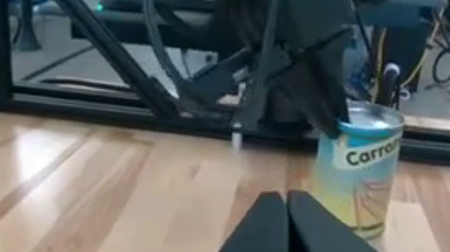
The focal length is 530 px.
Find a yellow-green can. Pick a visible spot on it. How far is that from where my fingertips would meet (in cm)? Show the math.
Where the fingertips would meet: pixel (276, 215), depth ≈ 10.9 cm
Yellow-green can: pixel (356, 162), depth ≈ 41.1 cm
Ahead = object depth - fingertip depth = 41.1 - 10.9 = 30.2 cm
Right of the fingertips ≈ 9.2 cm
Down from the fingertips ≈ 1.0 cm
Straight-line distance = √(ahead² + right² + down²) = √(30.2² + 9.2² + 1.0²) = 31.6 cm
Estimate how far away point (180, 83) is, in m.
0.359
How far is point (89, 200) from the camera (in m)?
0.470
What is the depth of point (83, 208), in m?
0.457
